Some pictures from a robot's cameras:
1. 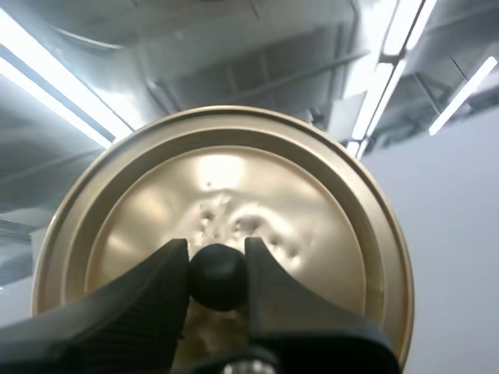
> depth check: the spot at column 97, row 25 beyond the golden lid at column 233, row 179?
yes
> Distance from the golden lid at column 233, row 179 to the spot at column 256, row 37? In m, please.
1.65 metres
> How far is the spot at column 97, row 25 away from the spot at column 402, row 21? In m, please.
1.48 metres
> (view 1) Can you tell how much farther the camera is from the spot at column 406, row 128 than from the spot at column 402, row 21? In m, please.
1.81 metres
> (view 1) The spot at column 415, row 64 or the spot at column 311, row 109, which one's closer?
the spot at column 415, row 64
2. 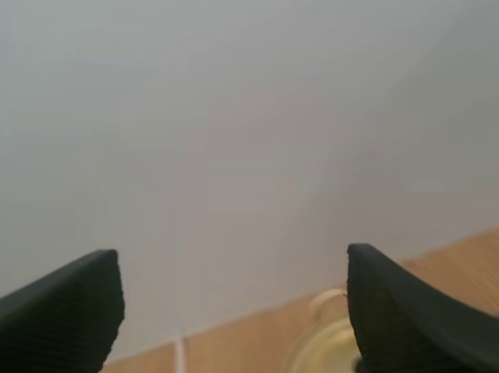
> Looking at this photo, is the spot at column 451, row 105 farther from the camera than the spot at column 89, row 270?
yes
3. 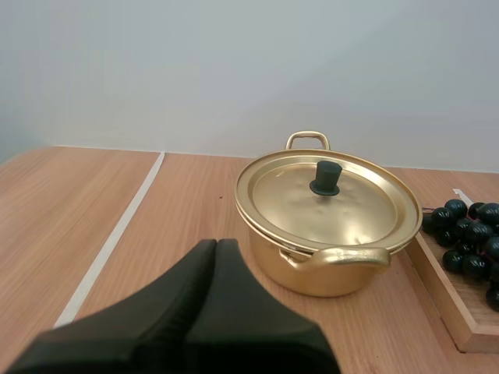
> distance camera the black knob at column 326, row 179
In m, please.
0.28 metres
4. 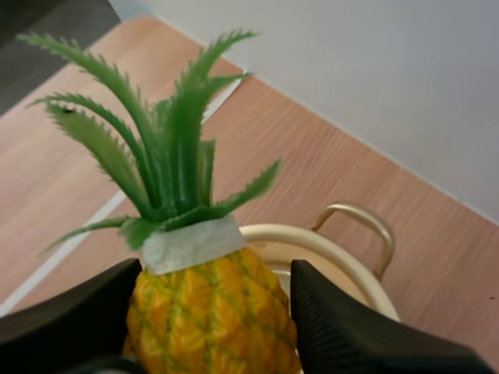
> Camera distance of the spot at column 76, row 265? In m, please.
0.30 metres
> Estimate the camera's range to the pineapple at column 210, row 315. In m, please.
0.08 metres
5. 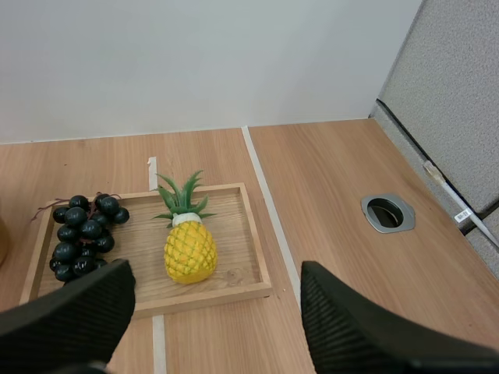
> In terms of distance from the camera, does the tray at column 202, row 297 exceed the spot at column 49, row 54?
no
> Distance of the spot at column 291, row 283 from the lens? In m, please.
0.37 metres
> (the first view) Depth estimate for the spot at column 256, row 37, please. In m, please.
1.61 metres
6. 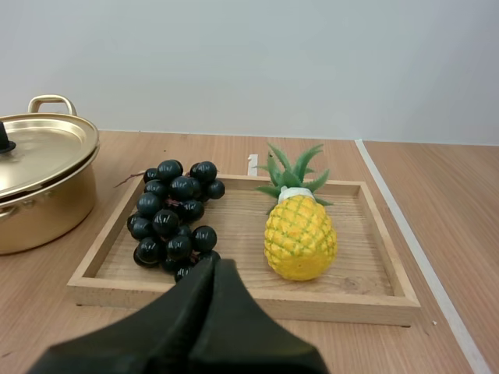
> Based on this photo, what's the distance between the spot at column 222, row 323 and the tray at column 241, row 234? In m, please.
0.23 metres
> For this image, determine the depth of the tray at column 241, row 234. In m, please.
0.30 metres
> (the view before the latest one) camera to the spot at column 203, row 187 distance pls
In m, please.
0.43 metres
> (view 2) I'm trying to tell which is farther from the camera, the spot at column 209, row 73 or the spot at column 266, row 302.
the spot at column 266, row 302
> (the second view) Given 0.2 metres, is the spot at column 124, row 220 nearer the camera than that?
no
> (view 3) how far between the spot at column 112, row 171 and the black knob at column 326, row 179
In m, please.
0.32 metres
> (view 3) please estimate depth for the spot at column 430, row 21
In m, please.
0.39 metres
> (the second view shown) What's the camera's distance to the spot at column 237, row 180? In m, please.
0.47 metres
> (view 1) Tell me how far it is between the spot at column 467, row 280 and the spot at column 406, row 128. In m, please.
3.42 metres
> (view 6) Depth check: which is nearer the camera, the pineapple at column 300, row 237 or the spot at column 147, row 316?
the spot at column 147, row 316
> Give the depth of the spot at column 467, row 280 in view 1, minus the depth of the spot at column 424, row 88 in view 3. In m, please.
-0.10 metres
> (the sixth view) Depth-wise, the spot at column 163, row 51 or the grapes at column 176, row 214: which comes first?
the grapes at column 176, row 214
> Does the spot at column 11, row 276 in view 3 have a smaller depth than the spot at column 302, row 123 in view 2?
yes
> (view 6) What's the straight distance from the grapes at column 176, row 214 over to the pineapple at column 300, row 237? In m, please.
0.10 metres
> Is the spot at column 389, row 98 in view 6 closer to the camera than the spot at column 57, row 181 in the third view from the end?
no
